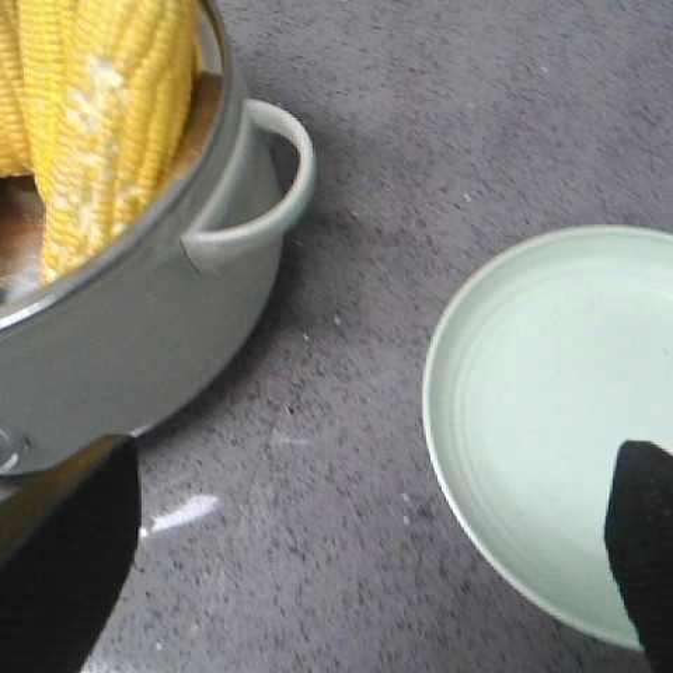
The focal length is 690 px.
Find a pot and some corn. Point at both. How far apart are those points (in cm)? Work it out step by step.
Pot: at (103, 351), depth ≈ 26.1 cm
Corn: at (124, 111), depth ≈ 26.0 cm
Offset in the image plane ≈ 9.0 cm
Depth offset = 26.1 - 26.0 = 0.1 cm
Distance = √(offset in the image plane² + depth offset²) = √(9.0² + 0.1²) = 9.0 cm
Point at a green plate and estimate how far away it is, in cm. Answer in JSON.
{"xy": [597, 337], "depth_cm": 36.1}
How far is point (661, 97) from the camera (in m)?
0.453
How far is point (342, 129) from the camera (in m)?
0.447
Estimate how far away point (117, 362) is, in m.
0.270
